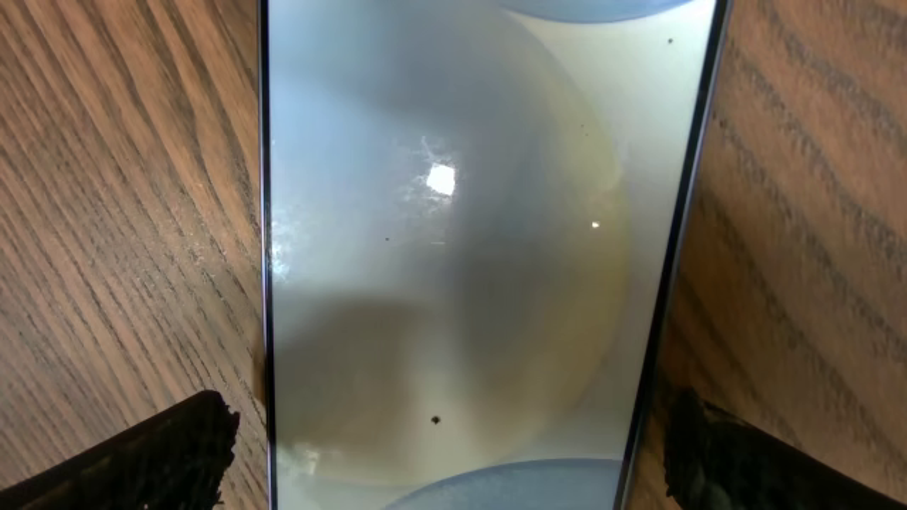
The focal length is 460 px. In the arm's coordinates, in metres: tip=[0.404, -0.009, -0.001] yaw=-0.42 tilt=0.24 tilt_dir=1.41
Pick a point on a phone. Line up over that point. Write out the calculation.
Phone: pixel (483, 126)
Going straight down, the gripper lands at: (450, 418)
Error right in the image ≈ 0.006 m
Error up in the image ≈ 0.057 m
Image right, in the arm's axes = (cos(yaw), sin(yaw)) = (cos(-0.42), sin(-0.42)) = (0.913, -0.408)
Image up, in the arm's axes = (-sin(yaw), cos(yaw)) = (0.408, 0.913)
Move = error right · image right + error up · image up = 0.006 · (0.913, -0.408) + 0.057 · (0.408, 0.913) = (0.029, 0.050) m
New position = tip + move = (0.404, -0.009) + (0.029, 0.050) = (0.433, 0.041) m
Distance to move = √(0.029² + 0.050²) = 0.058 m
Lined up before moving (within 0.02 m)? 0.058 ≥ 0.02, so no
